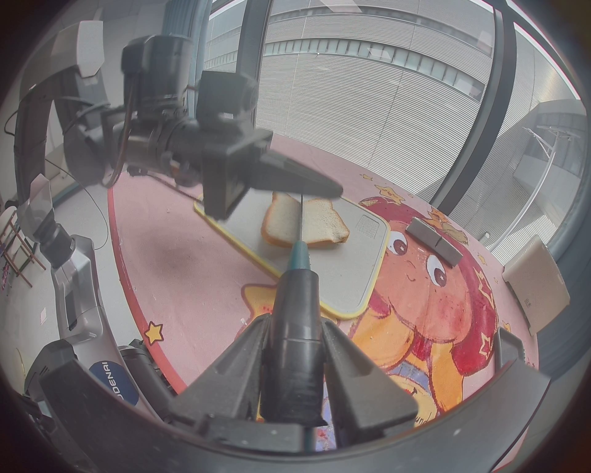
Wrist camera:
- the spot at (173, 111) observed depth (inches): 3.5
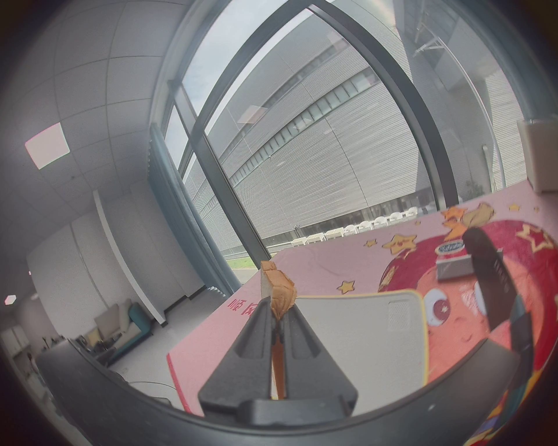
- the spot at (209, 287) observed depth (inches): 98.3
